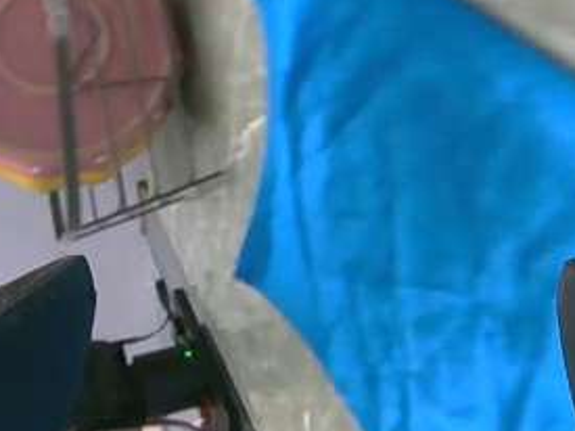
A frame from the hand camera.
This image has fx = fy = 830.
the point at 55,183-the point at 168,147 closer to camera: the point at 55,183
camera depth of the point at 519,287: 10.2 in
camera range to the point at 293,260: 18.3 in
depth of the point at 534,218: 9.7 in
the point at 26,176 camera depth: 23.6 in
the point at 333,197 camera range: 15.8 in
the point at 534,218 ↔ the point at 293,260 distance: 9.1 in
